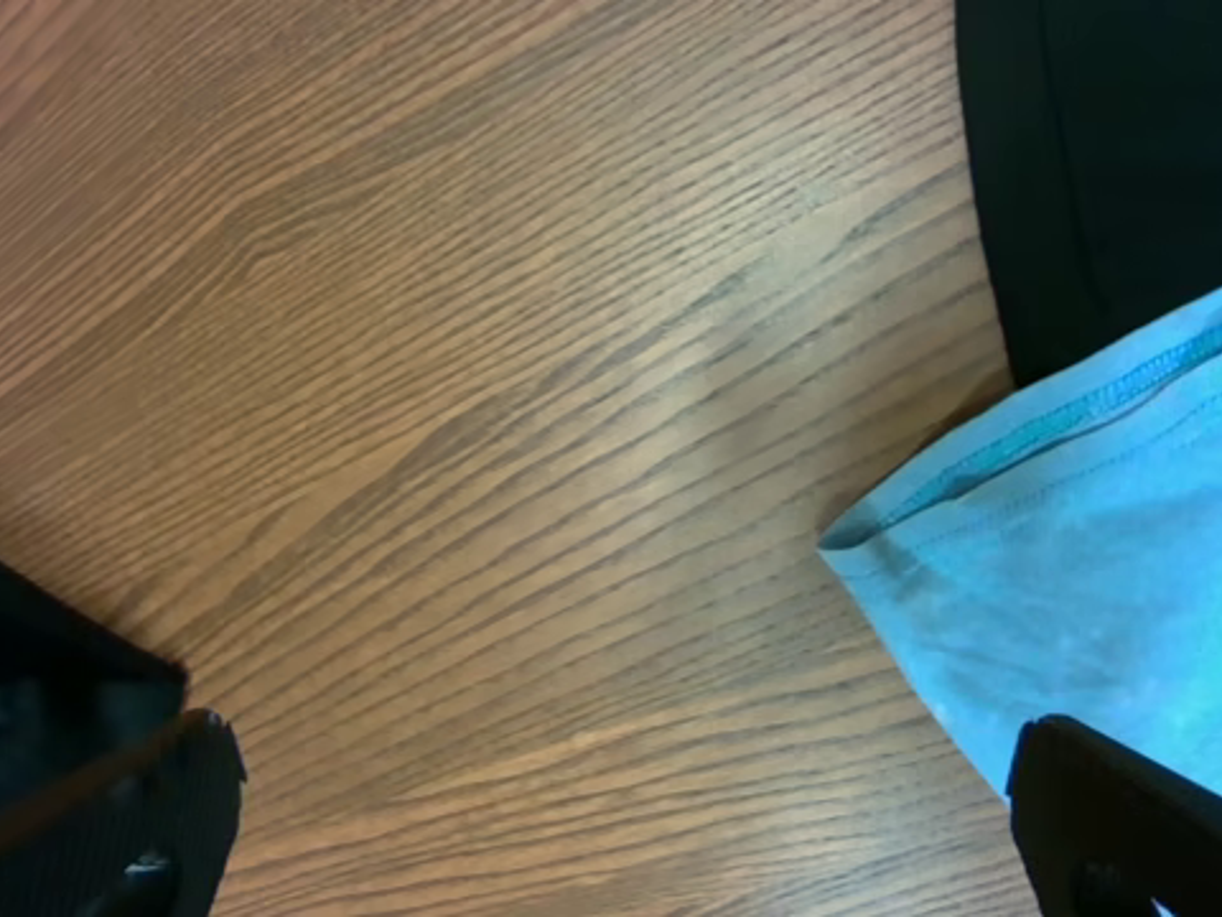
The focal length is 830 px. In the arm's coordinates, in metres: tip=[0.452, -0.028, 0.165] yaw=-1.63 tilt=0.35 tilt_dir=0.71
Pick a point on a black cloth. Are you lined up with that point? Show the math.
Black cloth: pixel (1195, 128)
Going straight down, the gripper lands at: (761, 470)
Offset right in the picture ≈ 0.108 m
Offset up in the picture ≈ 0.096 m
Picture right, in the arm's axes = (cos(yaw), sin(yaw)) = (cos(-1.63), sin(-1.63)) = (-0.059, -0.998)
Picture up, in the arm's axes = (-sin(yaw), cos(yaw)) = (0.998, -0.059)
Move = offset right × picture right + offset up × picture up = 0.108 × (-0.059, -0.998) + 0.096 × (0.998, -0.059) = (0.089, -0.113) m
Target = tip + move = (0.452, -0.028) + (0.089, -0.113) = (0.541, -0.141) m
Length of the move = √(0.089² + (-0.113)²) = 0.144 m
Lined up (within 0.02 m)? 0.144 ≥ 0.02, so no
